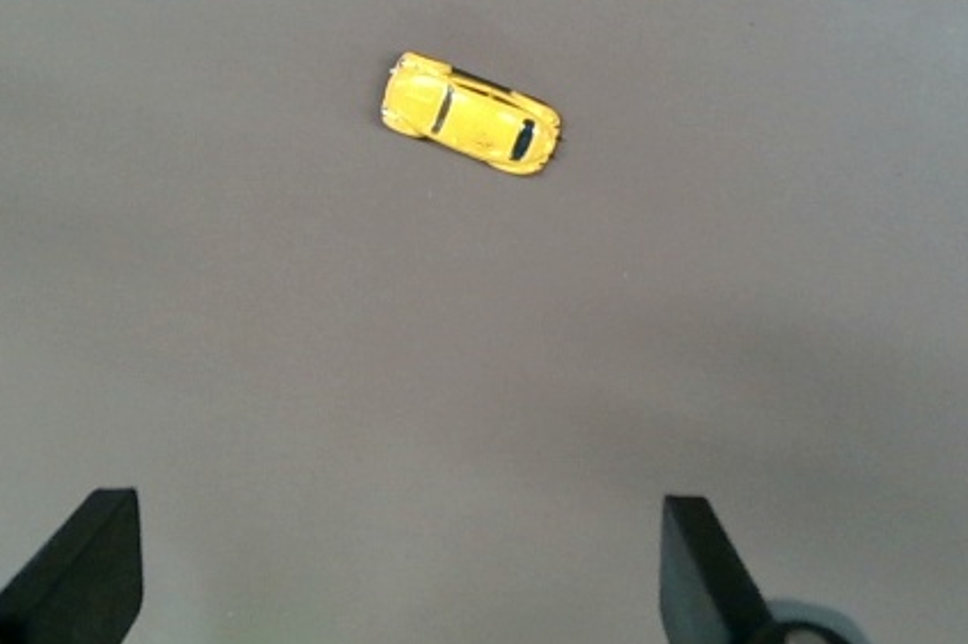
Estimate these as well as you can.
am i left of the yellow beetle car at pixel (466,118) yes
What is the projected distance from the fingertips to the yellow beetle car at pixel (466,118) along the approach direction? 14.3in
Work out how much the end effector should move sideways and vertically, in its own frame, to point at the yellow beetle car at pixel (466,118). right 0.6in; up 2.4in
